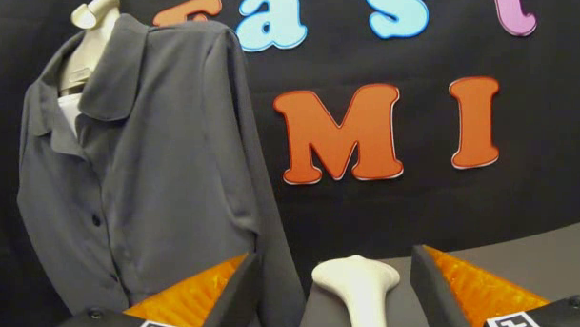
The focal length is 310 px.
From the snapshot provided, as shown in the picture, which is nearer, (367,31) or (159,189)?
(159,189)

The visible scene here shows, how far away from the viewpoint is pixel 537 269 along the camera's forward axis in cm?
34.6

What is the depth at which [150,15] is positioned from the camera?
108.0 centimetres

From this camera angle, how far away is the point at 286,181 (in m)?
1.078

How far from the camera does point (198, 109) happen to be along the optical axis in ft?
1.005

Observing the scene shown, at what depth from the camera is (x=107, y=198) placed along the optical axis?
0.342 metres

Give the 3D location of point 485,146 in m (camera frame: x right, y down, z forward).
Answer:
(0.643, -0.051, 0.891)

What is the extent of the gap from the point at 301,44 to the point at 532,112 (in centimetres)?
84.2

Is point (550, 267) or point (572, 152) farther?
point (572, 152)

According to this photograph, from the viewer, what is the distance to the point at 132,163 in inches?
12.85

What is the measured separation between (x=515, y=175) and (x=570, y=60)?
54.2 cm

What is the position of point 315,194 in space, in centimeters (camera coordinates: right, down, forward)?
(8.6, 12.1, 106.6)

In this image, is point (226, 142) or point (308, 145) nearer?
point (226, 142)

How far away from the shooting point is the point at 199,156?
0.308 m

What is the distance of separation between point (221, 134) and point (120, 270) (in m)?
0.262

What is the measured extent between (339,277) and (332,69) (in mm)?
751

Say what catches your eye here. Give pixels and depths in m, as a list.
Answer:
- cream mannequin torso (91, 30): 0.353 m
- dark grey button-up shirt (147, 174): 0.325 m
- grey table (566, 265): 0.321 m

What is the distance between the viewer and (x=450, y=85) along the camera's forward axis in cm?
86.7
